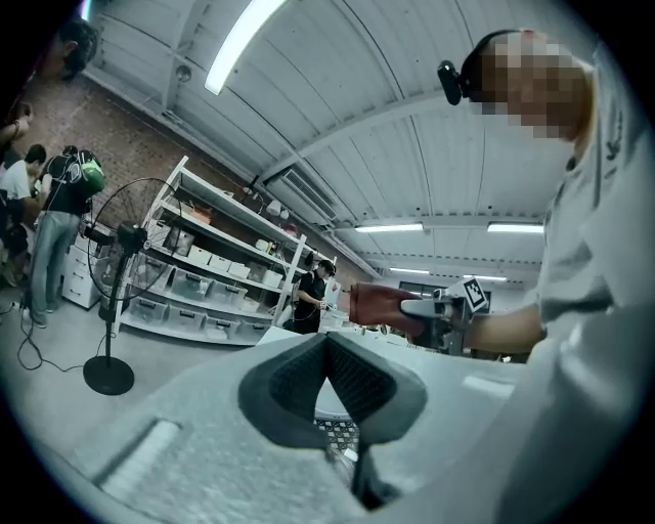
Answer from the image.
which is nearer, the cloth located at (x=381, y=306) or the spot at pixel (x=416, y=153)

The closer one is the cloth located at (x=381, y=306).

